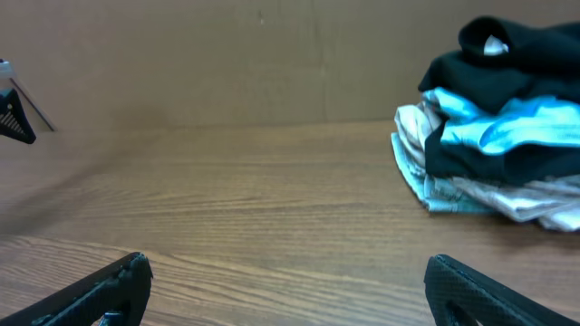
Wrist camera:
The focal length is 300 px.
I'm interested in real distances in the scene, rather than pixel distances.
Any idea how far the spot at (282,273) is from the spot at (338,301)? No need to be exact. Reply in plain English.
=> roughly 7 cm
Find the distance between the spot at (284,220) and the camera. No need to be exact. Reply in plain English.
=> Roughly 40 cm.
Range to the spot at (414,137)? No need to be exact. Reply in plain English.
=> 40 cm from the camera.
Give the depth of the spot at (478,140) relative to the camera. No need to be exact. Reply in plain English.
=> The depth is 30 cm.
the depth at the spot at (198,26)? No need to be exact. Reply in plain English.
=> Roughly 57 cm from the viewpoint.
